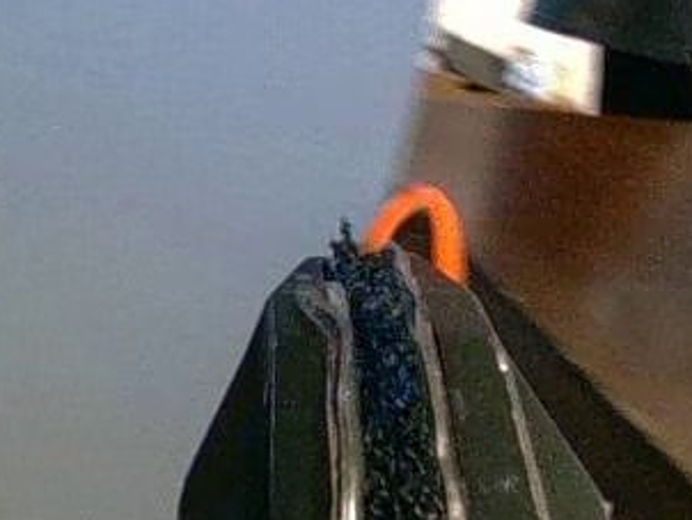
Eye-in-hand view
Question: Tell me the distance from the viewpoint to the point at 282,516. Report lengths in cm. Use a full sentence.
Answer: As far as I can tell, the point at 282,516 is 7.2 cm from the camera.

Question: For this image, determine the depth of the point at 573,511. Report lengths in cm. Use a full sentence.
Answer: The distance between the lens and the point at 573,511 is 7.6 cm.

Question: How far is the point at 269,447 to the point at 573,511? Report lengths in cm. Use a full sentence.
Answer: As the crow flies, the point at 269,447 to the point at 573,511 is 2.4 cm.

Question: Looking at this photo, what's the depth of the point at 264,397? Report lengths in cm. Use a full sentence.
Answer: The distance between the camera and the point at 264,397 comes out to 8.2 cm.

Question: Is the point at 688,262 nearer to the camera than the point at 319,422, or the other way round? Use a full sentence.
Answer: Between the point at 319,422 and the point at 688,262, the one that comes first in depth is the point at 319,422.

